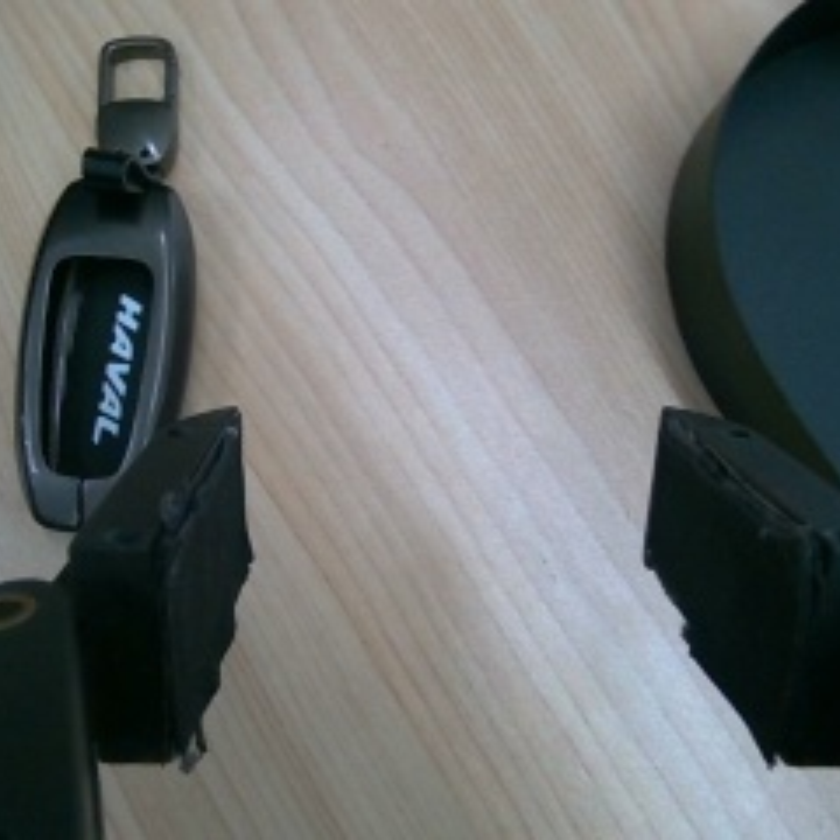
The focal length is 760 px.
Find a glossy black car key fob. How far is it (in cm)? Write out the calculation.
Position in the image: (110, 306)
Opposite edges: (33, 275), (193, 293)
Size in the image = sqrt((193 - 33)^2 + (293 - 275)^2) = 161 px
Actual size: about 3.8 cm
Distance from the camera = focal length * actual size / size in the image = 760 * 3.8 / 161 = 17.9 cm
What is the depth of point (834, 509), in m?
0.073
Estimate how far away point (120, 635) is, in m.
0.069
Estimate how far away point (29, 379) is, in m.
0.182
